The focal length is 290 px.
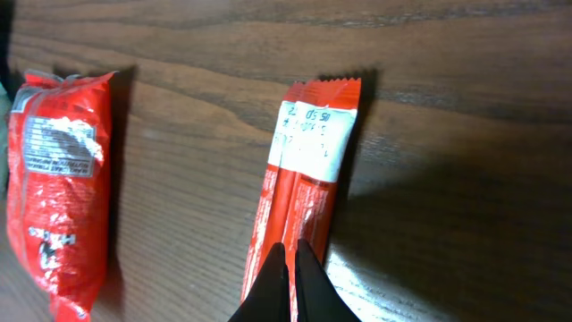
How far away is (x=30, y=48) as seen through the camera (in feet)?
0.800

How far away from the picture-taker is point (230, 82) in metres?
0.134

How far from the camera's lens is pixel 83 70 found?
0.201 metres

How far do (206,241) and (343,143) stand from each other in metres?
0.088

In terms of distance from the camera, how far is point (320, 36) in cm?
11.1

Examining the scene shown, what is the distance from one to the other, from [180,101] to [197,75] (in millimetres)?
17

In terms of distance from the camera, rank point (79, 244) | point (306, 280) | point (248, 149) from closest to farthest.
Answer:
point (306, 280) < point (248, 149) < point (79, 244)

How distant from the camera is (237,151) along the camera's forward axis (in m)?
0.132

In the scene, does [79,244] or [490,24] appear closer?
[490,24]

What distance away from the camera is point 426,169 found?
0.092 meters

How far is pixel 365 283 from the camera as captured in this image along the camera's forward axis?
0.335 ft

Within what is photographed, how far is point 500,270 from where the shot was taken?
0.271ft

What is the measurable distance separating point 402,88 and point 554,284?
69mm

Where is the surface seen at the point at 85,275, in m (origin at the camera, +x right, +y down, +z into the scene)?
(-0.116, 0.067, 0.168)

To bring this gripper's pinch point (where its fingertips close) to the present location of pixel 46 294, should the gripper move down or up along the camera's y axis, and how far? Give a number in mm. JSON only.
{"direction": "down", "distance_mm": 73}

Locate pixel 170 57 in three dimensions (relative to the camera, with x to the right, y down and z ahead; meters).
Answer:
(-0.061, -0.055, 0.155)

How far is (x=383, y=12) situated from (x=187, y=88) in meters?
0.098

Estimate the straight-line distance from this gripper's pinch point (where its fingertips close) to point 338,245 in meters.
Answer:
0.024

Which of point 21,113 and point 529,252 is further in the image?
point 21,113

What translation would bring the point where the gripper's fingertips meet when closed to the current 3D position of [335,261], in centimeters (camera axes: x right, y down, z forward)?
(2.0, 0.3, 1.3)

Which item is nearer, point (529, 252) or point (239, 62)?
point (529, 252)

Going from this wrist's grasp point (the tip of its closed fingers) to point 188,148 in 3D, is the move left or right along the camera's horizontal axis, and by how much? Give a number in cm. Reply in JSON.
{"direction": "left", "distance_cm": 4.8}

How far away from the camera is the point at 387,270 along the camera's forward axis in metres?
0.098

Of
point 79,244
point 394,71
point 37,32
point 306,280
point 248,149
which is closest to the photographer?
point 306,280

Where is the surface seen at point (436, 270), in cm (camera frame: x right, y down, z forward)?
(4.8, 3.5, 9.1)

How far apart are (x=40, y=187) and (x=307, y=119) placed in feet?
0.529

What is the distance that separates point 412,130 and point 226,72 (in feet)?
0.280
